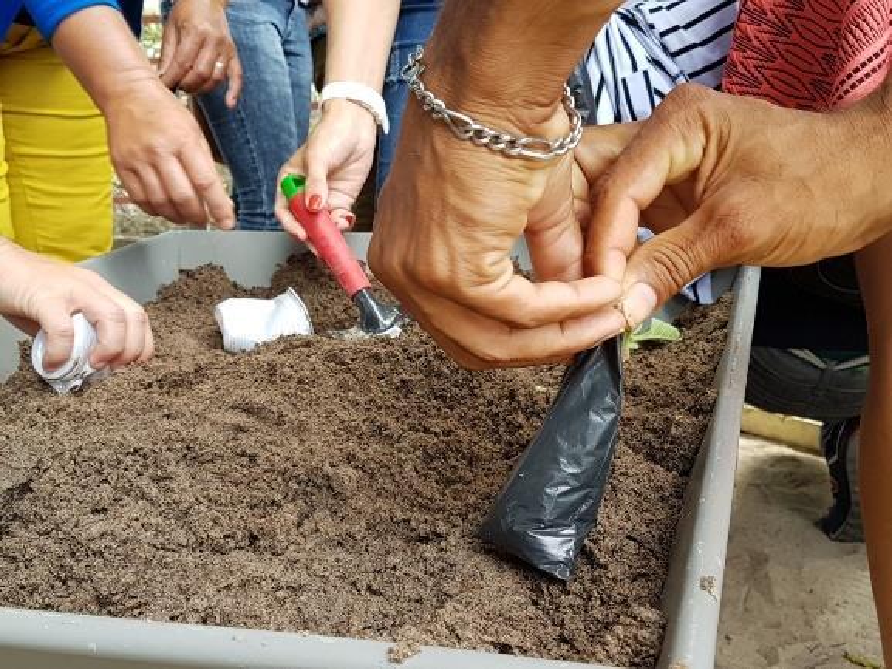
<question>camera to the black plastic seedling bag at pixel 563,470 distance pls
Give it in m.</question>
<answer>It's roughly 0.714 meters from the lens.</answer>
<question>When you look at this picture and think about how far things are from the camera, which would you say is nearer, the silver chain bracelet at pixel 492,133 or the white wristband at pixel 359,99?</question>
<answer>It's the silver chain bracelet.</answer>
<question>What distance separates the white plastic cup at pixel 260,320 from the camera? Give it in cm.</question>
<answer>Somewhere near 104.6 centimeters.</answer>
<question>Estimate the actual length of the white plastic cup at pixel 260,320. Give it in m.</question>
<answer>Somewhere around 0.069 meters.</answer>
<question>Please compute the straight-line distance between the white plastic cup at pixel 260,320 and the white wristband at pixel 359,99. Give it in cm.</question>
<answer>approx 22.3 centimeters</answer>
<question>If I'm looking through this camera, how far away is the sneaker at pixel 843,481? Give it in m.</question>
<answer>Maybe 1.261 meters.</answer>
